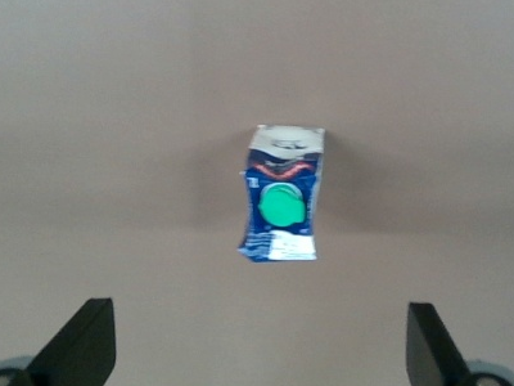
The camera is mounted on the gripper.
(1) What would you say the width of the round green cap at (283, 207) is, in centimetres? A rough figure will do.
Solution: 4 cm
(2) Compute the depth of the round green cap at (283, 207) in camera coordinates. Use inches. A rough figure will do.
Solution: 16 in
